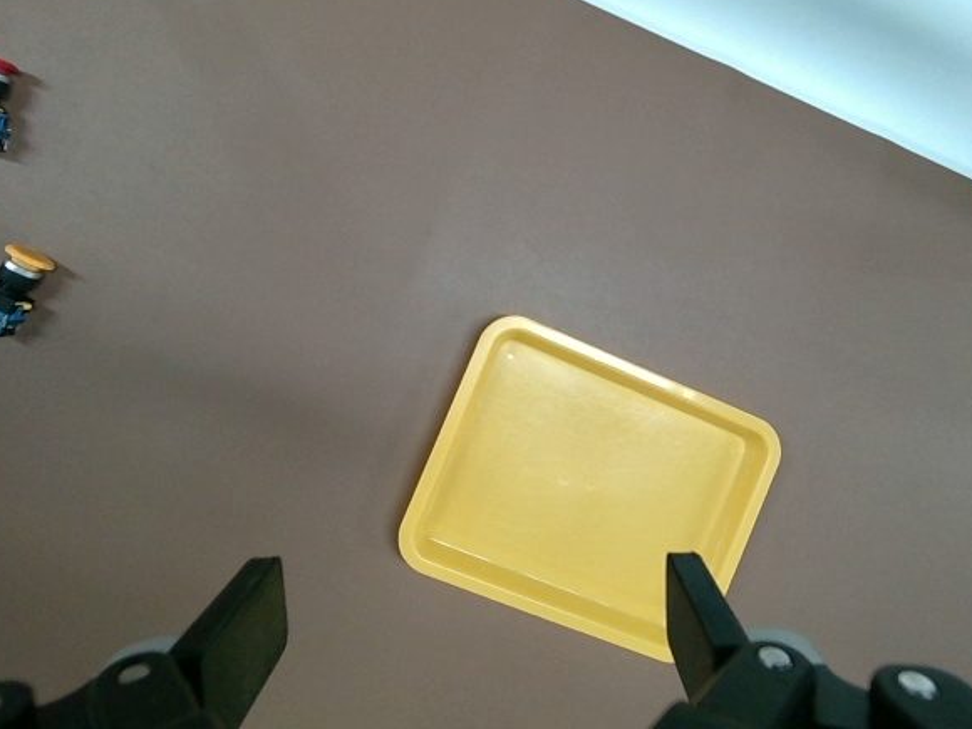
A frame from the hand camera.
Side to side, the width of the yellow tray is about 0.330 m.
